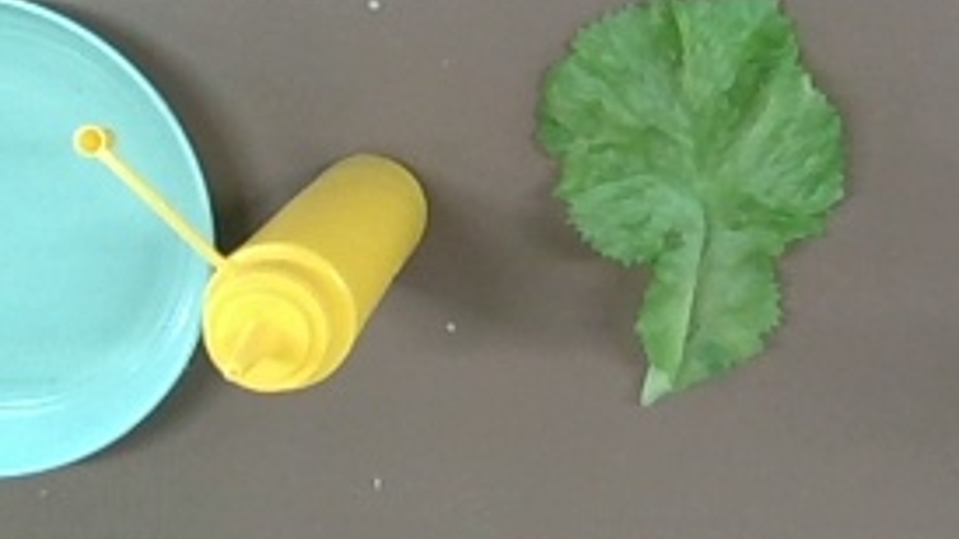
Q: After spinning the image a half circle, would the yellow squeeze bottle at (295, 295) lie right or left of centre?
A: right
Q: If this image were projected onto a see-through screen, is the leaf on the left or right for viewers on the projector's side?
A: right
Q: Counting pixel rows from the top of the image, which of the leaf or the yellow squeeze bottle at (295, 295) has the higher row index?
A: the yellow squeeze bottle
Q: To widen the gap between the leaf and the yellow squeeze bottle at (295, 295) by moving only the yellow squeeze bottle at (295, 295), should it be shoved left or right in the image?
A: left
